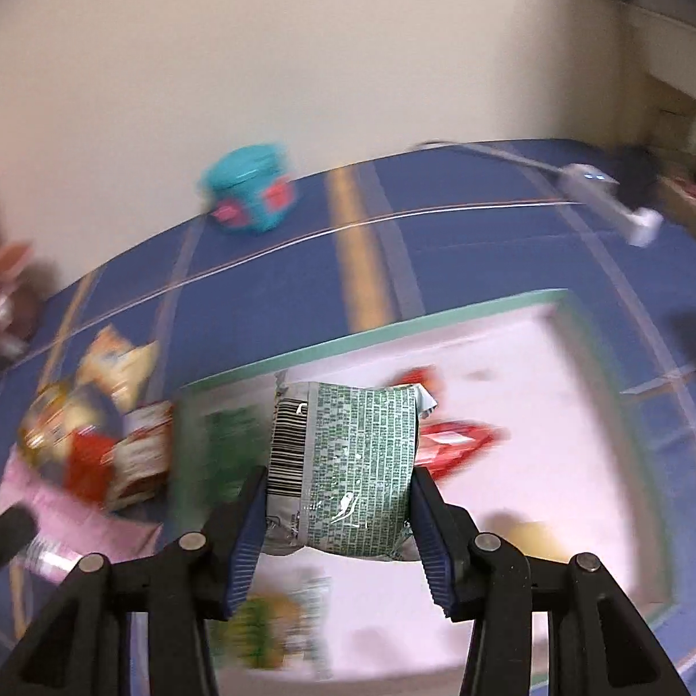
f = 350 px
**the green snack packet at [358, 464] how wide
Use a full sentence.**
In reality, the green snack packet at [358, 464] is 4.8 cm wide.

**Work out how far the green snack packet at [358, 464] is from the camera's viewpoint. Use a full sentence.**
From where the picture was taken, the green snack packet at [358, 464] is about 11.4 cm away.

